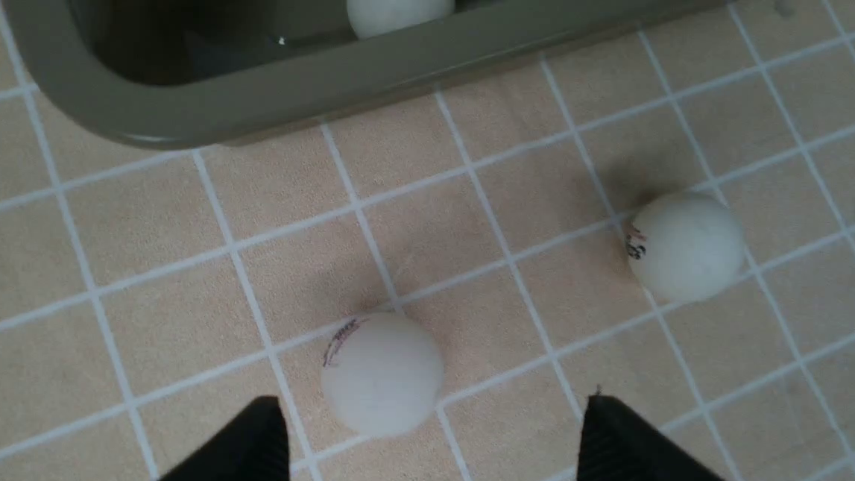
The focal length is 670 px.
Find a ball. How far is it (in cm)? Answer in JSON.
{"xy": [381, 377], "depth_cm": 20.2}
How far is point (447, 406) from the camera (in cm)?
24.0
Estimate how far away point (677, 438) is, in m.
0.252
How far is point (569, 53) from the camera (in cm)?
28.2
